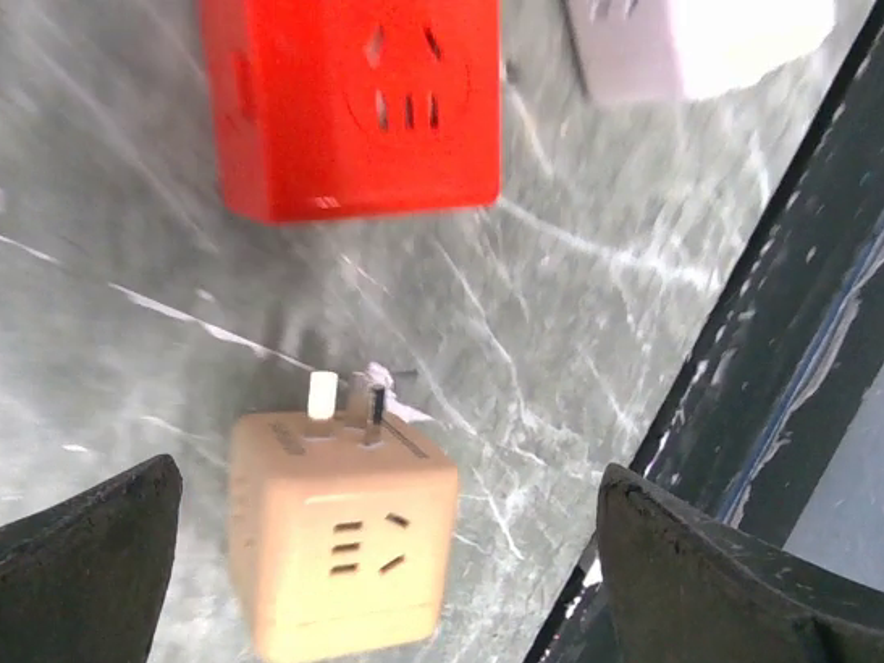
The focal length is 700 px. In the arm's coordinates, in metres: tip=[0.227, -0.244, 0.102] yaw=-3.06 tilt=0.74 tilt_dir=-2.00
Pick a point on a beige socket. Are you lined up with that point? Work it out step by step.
Beige socket: at (345, 505)
Spot straight below the gripper: (286, 382)
Error right in the image: about 0.000 m
Error up in the image: about -0.021 m
Image right, in the arm's axes = (cos(yaw), sin(yaw)) = (cos(-3.06), sin(-3.06)) = (-0.997, -0.082)
Image up, in the arm's axes = (-sin(yaw), cos(yaw)) = (0.082, -0.997)
Move = error right * image right + error up * image up = 0.000 * (-0.997, -0.082) + (-0.021) * (0.082, -0.997) = (-0.002, 0.021) m
Target = tip + move = (0.227, -0.244) + (-0.002, 0.021) = (0.225, -0.223) m
Distance to move = sqrt((-0.002)^2 + 0.021^2) = 0.021 m
Lined up (within 0.02 m)? 0.021 >= 0.02, so no
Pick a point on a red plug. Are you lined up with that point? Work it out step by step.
Red plug: at (354, 81)
Spot straight below the gripper: (286, 382)
Error right in the image: about 0.001 m
Error up in the image: about 0.081 m
Image right, in the arm's axes = (cos(yaw), sin(yaw)) = (cos(-3.06), sin(-3.06)) = (-0.997, -0.082)
Image up, in the arm's axes = (-sin(yaw), cos(yaw)) = (0.082, -0.997)
Move = error right * image right + error up * image up = 0.001 * (-0.997, -0.082) + 0.081 * (0.082, -0.997) = (0.006, -0.081) m
Target = tip + move = (0.227, -0.244) + (0.006, -0.081) = (0.233, -0.325) m
Distance to move = sqrt(0.006^2 + (-0.081)^2) = 0.081 m
Lined up (within 0.02 m)? 0.081 >= 0.02, so no
